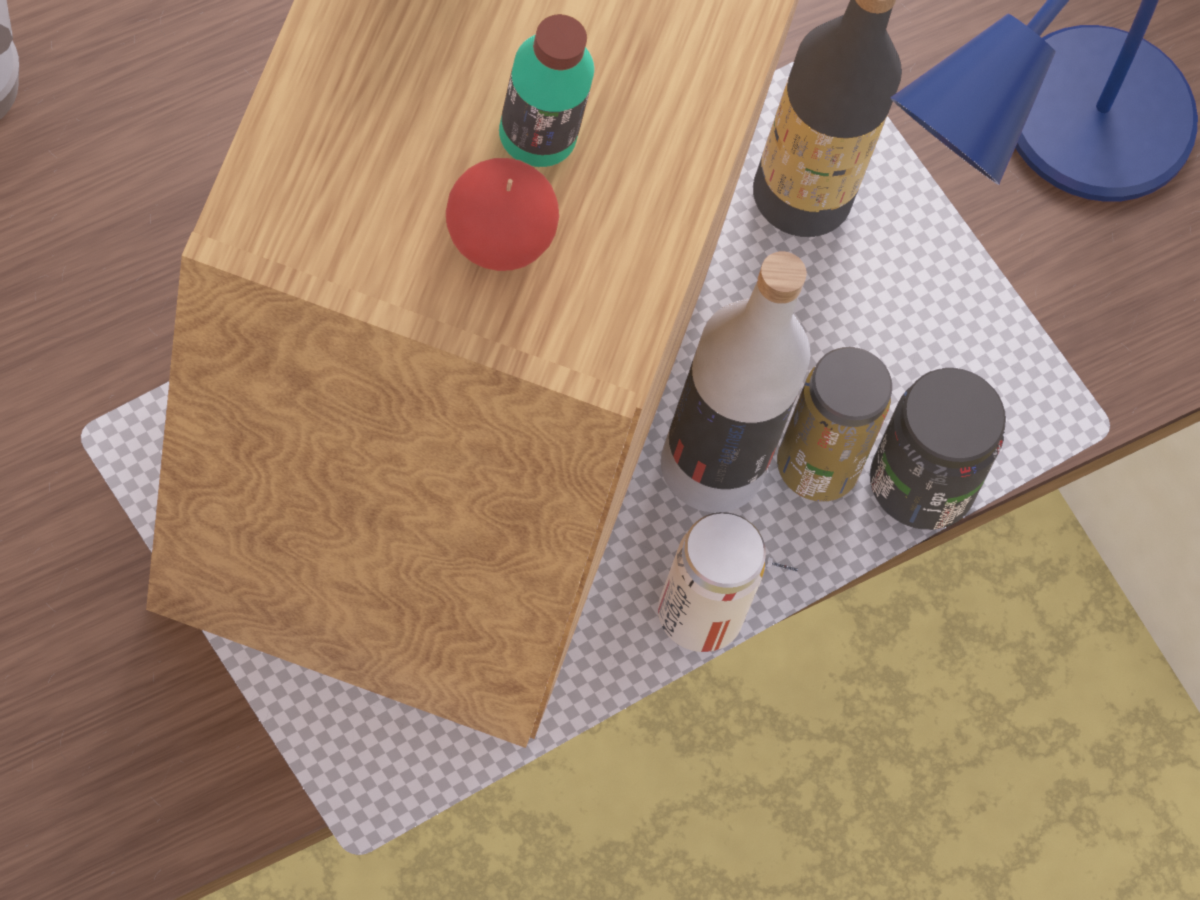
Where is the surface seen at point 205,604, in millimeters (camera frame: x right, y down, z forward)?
(-270, 106, 3003)

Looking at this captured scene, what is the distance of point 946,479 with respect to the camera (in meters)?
3.067

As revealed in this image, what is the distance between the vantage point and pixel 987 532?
4.211 meters

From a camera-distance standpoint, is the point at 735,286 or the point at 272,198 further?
the point at 735,286

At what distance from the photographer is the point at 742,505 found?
10.298ft

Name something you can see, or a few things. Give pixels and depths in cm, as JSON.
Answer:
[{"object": "jar", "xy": [712, 582], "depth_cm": 298.3}]

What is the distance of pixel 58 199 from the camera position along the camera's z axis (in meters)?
3.172

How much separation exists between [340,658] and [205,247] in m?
0.510

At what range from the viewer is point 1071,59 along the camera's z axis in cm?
331.6

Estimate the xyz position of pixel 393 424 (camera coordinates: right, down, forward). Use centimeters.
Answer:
(-12.6, -1.6, 267.1)

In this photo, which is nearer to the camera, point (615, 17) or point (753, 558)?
point (615, 17)

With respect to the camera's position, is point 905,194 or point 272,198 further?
point 905,194

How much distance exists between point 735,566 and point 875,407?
0.152 meters

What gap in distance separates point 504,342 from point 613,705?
0.548 m

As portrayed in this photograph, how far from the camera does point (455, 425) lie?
2.645 metres

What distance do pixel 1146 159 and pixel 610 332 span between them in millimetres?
823

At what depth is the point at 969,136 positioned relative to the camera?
281.2cm

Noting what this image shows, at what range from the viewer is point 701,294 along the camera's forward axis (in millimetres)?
3208
